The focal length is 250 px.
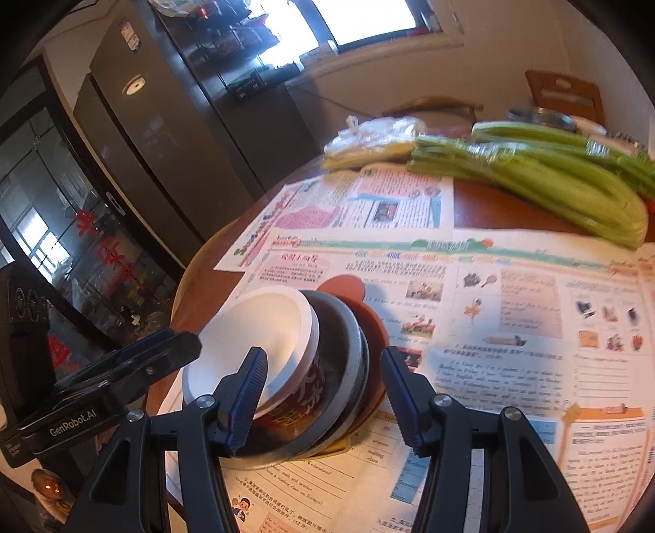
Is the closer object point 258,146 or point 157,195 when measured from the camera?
point 258,146

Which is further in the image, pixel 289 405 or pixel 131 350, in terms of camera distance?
pixel 131 350

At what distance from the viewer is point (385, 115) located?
1.000 metres

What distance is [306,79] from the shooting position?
0.955 meters

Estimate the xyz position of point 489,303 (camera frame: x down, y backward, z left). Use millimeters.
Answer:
(14, -184, -142)

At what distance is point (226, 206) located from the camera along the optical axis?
3.037 feet

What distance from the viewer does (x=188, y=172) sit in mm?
823

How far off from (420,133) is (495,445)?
0.531 meters

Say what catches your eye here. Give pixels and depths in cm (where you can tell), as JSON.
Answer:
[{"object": "steel bowl", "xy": [340, 340]}, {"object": "red plate", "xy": [343, 287]}, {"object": "white bowl", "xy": [254, 324], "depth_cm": 17.4}]

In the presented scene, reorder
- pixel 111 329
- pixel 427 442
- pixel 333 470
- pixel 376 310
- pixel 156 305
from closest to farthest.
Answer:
pixel 427 442, pixel 333 470, pixel 376 310, pixel 111 329, pixel 156 305

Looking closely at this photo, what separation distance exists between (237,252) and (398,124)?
0.428 meters

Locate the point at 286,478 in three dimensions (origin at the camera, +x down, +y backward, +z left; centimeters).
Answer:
(15.2, -15.6, 3.1)

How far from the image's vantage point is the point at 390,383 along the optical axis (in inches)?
3.99

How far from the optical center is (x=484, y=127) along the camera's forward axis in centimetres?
33.6

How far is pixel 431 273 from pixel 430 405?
180 millimetres

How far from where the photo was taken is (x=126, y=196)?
3.492 feet

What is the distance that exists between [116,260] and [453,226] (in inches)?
67.74

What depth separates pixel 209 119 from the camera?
0.642 meters
